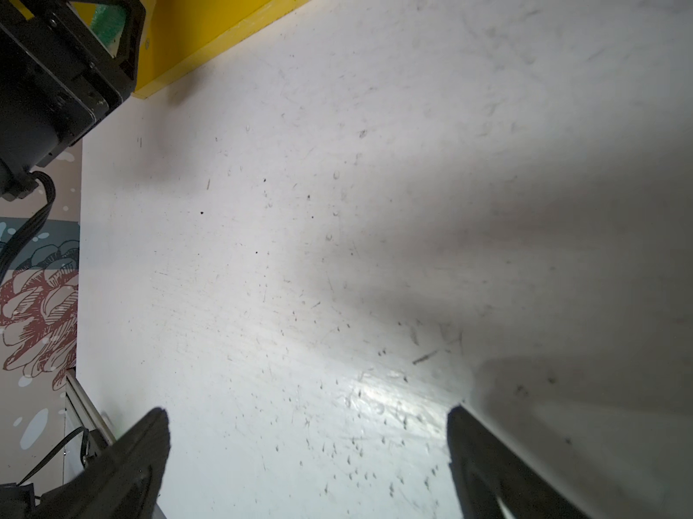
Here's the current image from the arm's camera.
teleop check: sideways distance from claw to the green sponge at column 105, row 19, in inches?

left: 5.3 in

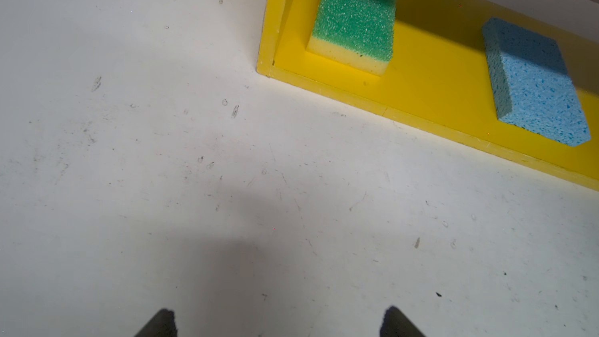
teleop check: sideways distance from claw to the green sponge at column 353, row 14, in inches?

right: 2.5 in

